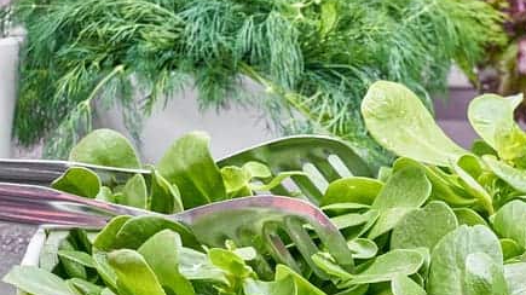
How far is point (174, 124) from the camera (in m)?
1.482
